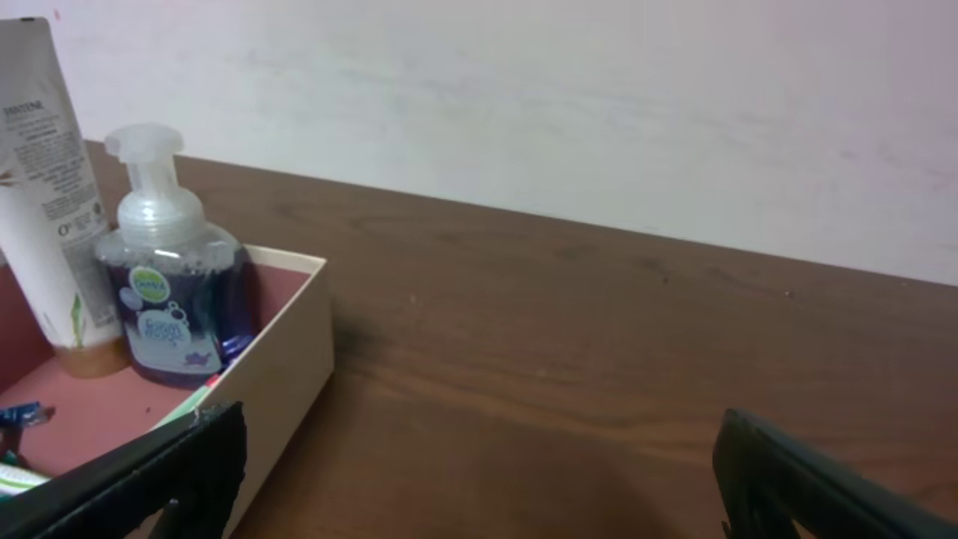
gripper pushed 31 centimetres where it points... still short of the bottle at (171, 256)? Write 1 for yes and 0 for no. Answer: 0
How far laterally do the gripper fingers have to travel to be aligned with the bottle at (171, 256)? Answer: Close to 17.0 centimetres to the left.
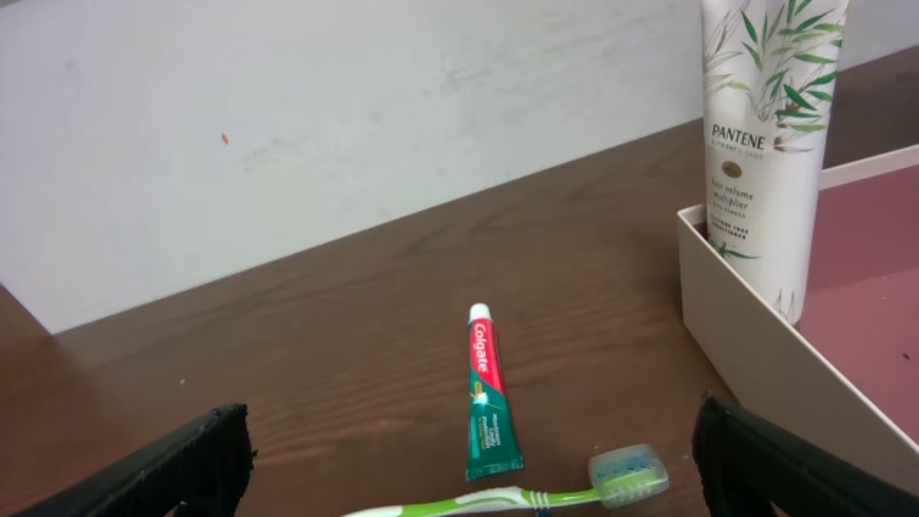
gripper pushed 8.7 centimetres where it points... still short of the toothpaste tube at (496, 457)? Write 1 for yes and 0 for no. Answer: 1
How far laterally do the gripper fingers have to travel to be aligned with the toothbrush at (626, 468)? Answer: Close to 8.5 centimetres to the right.
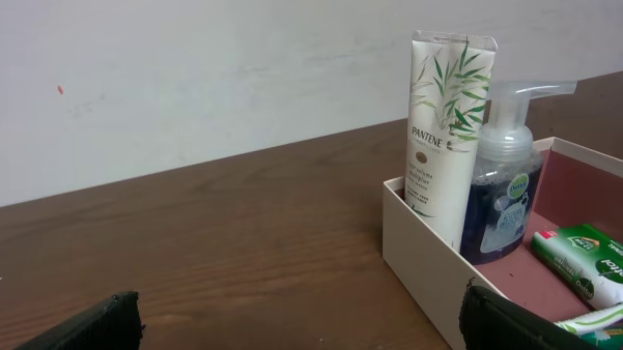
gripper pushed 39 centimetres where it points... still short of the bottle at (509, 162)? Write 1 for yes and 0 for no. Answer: 0
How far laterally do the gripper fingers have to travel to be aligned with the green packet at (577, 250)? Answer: Close to 24.4 centimetres to the right.
